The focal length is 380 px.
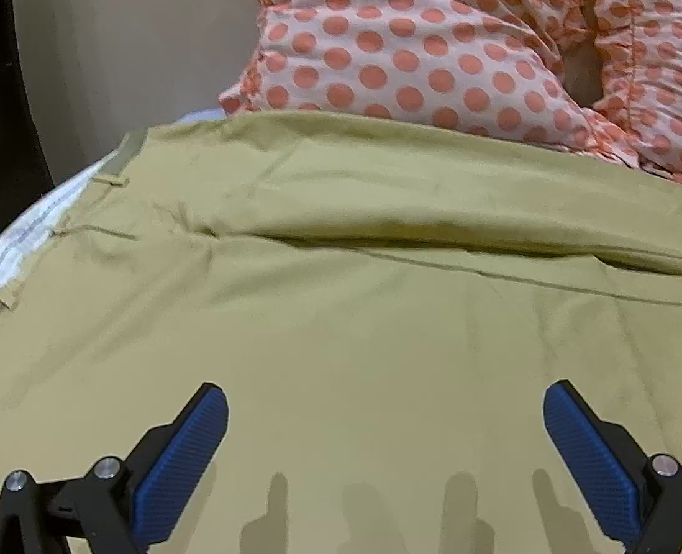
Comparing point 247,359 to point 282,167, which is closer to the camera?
point 247,359

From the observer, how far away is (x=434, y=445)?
14.5 cm

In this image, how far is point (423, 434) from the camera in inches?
5.92

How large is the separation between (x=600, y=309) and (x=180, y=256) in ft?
0.871

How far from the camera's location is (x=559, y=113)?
1.176 ft

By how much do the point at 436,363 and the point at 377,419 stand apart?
0.042 m

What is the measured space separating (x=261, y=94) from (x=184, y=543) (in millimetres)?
417

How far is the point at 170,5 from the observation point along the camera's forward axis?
48.2 cm

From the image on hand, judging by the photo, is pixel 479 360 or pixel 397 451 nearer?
pixel 397 451

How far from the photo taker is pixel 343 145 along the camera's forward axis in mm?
365

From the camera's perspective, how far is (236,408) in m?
0.164

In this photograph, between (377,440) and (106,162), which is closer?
(377,440)

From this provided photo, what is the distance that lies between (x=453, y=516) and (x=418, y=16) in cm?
44.8

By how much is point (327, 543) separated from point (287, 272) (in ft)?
0.497

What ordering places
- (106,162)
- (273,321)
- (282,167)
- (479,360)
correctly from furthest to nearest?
1. (106,162)
2. (282,167)
3. (273,321)
4. (479,360)

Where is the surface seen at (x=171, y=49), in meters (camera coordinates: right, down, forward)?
(-0.309, -0.393, 0.535)

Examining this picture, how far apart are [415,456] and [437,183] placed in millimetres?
224

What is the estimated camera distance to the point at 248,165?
0.355m

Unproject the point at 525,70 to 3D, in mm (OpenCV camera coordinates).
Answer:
(205, -242, 357)

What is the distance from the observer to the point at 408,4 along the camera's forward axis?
0.348 m

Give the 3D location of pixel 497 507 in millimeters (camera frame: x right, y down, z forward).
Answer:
(59, 91, 121)

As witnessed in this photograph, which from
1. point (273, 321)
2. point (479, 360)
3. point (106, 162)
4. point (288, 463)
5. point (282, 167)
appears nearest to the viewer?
point (288, 463)

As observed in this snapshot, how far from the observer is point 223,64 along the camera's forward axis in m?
0.548
